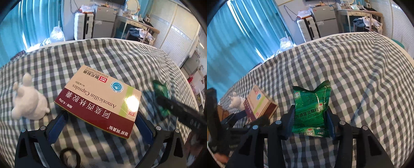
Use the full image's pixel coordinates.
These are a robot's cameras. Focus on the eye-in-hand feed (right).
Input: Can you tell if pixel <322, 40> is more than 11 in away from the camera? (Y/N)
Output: N
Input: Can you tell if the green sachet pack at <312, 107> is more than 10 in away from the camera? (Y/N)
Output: N
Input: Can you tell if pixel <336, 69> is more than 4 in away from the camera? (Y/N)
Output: Y
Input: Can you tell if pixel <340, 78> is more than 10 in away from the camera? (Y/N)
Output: N
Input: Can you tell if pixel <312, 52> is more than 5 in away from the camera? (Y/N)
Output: Y
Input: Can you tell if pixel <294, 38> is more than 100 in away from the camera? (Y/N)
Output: N
